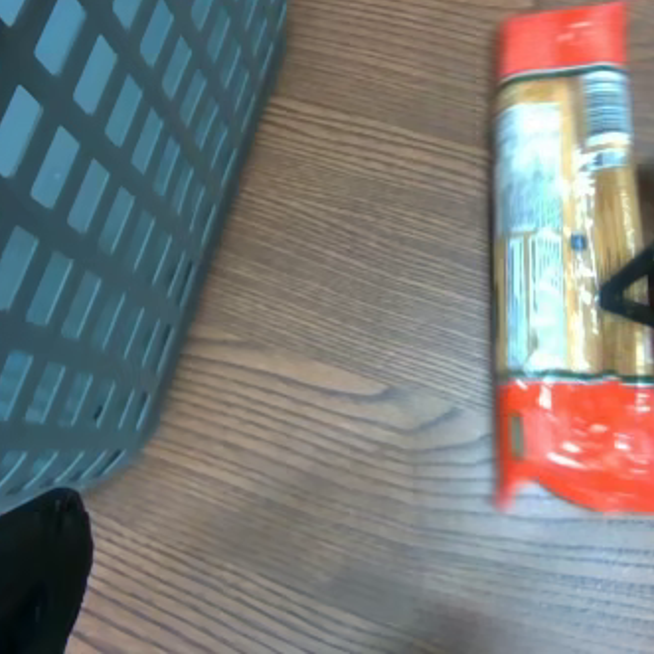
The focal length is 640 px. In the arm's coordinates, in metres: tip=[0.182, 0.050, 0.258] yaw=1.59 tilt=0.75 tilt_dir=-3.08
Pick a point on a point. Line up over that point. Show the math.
Point: pixel (613, 297)
Going straight down, the gripper lands at: (433, 504)
Gap right in the image ≈ 0.094 m
Gap up in the image ≈ 0.103 m
Image right, in the arm's axes = (cos(yaw), sin(yaw)) = (cos(1.59), sin(1.59)) = (-0.019, 1.000)
Image up, in the arm's axes = (-sin(yaw), cos(yaw)) = (-1.000, -0.019)
Move = gap right · image right + gap up · image up = 0.094 · (-0.019, 1.000) + 0.103 · (-1.000, -0.019) = (-0.105, 0.092) m
Target = tip + move = (0.182, 0.050) + (-0.105, 0.092) = (0.077, 0.142) m
Distance to move = √((-0.105)² + 0.092²) = 0.140 m
Lined up already (within 0.02 m)? 0.140 ≥ 0.02, so no
